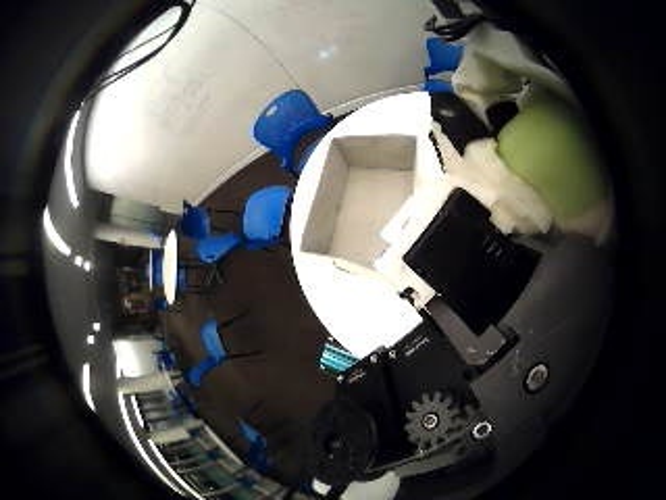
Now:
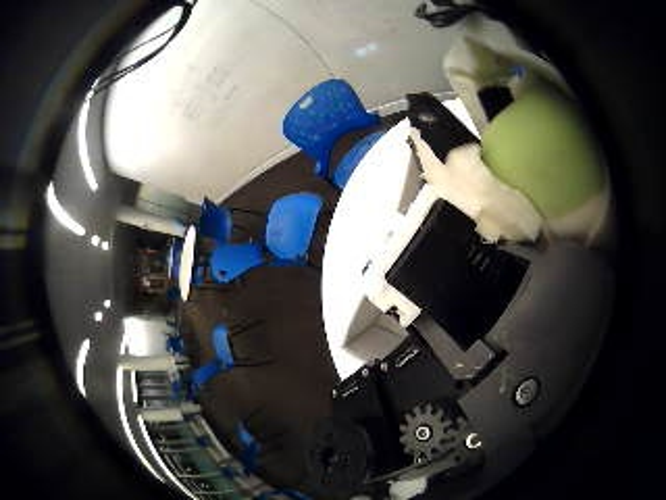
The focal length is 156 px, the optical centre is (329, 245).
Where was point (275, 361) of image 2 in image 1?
[265, 350]
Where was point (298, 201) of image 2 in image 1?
[272, 194]
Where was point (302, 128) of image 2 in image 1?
[270, 130]
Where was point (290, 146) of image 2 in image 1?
[257, 148]
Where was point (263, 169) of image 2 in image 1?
[233, 171]
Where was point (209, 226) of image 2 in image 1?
[190, 225]
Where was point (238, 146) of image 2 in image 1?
[210, 151]
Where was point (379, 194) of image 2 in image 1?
hidden
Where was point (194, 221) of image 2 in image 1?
[173, 226]
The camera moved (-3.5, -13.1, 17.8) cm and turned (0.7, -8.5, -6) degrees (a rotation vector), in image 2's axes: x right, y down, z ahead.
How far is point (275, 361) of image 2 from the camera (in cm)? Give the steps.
Match in image 1: (265, 350)
Lens distortion: too large to triangulate
Depth ≈ 147.2 cm
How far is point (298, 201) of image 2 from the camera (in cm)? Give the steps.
Match in image 1: (272, 194)
Lens distortion: small
Without the rotation = (272, 194) rotated by (-0.7, 8.5, 6) degrees = (302, 194)
Shift in y = 194 - 201 = -7 px, too small to triangulate
Depth ≈ 102.0 cm
